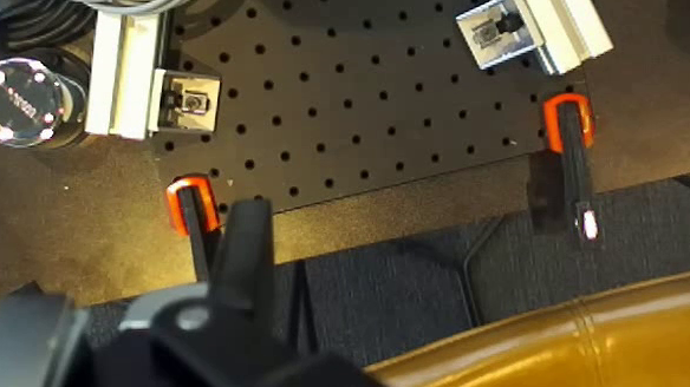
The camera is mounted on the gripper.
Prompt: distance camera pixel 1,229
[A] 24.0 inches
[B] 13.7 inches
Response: A

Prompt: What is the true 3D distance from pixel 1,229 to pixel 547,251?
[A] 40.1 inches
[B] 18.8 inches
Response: A

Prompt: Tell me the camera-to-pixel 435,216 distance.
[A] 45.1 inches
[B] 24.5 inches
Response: B

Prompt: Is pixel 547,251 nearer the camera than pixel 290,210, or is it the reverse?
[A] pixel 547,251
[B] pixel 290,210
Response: B

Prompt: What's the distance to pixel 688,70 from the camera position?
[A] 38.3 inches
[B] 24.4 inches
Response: B

